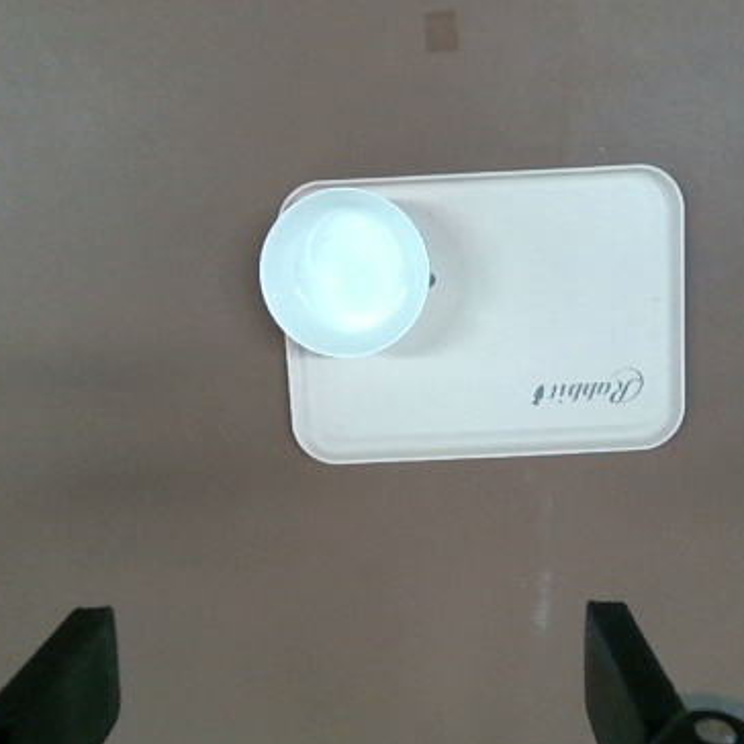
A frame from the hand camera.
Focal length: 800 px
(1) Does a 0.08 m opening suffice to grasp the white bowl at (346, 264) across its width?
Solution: no
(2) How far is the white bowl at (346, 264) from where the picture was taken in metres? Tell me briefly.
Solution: The depth is 0.591 m.
